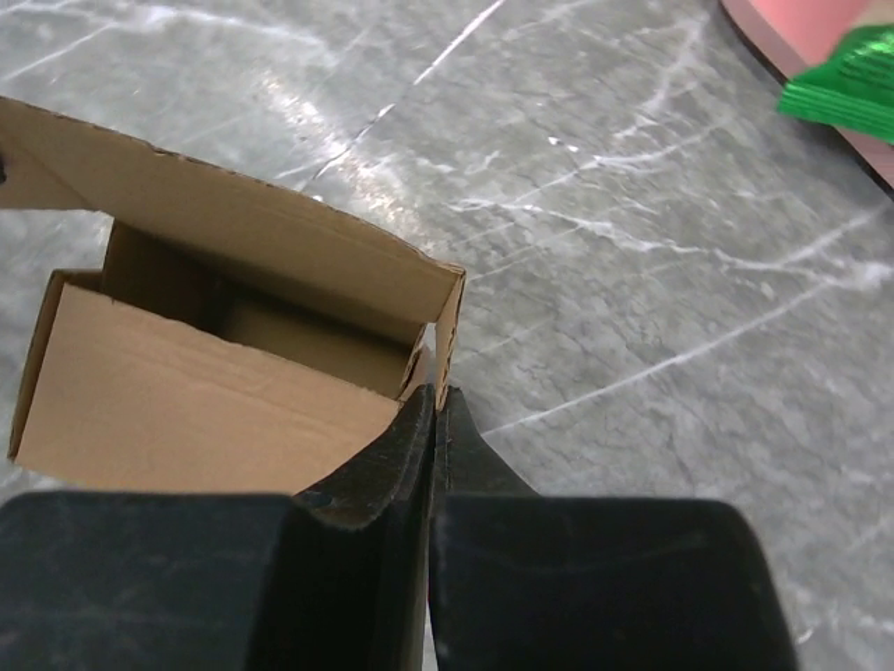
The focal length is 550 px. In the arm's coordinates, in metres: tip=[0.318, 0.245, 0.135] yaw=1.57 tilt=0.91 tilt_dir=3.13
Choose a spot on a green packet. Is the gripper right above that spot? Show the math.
Green packet: at (845, 91)
Where the gripper would land: (447, 379)
Gap right in the picture ~ 0.168 m
Gap up in the picture ~ 0.122 m
Picture right, in the arm's axes = (cos(yaw), sin(yaw)) = (cos(1.57), sin(1.57)) = (0.001, 1.000)
Picture up, in the arm's axes = (-sin(yaw), cos(yaw)) = (-1.000, 0.001)
Move = gap right * picture right + gap up * picture up = 0.168 * (0.001, 1.000) + 0.122 * (-1.000, 0.001) = (-0.122, 0.168) m
New position = tip + move = (0.318, 0.245) + (-0.122, 0.168) = (0.196, 0.413) m
Length of the move = sqrt((-0.122)**2 + 0.168**2) = 0.208 m
Lined up (within 0.02 m)? 0.208 >= 0.02, so no
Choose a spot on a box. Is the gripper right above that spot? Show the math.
Box: at (238, 350)
Where the gripper would land: (447, 379)
Gap right in the picture ~ -0.060 m
Gap up in the picture ~ 0.013 m
Picture right, in the arm's axes = (cos(yaw), sin(yaw)) = (cos(1.57), sin(1.57)) = (0.001, 1.000)
Picture up, in the arm's axes = (-sin(yaw), cos(yaw)) = (-1.000, 0.001)
Move = gap right * picture right + gap up * picture up = -0.060 * (0.001, 1.000) + 0.013 * (-1.000, 0.001) = (-0.013, -0.060) m
New position = tip + move = (0.318, 0.245) + (-0.013, -0.060) = (0.305, 0.185) m
Length of the move = sqrt((-0.013)**2 + (-0.060)**2) = 0.061 m
Lined up (within 0.02 m)? 0.061 >= 0.02, so no
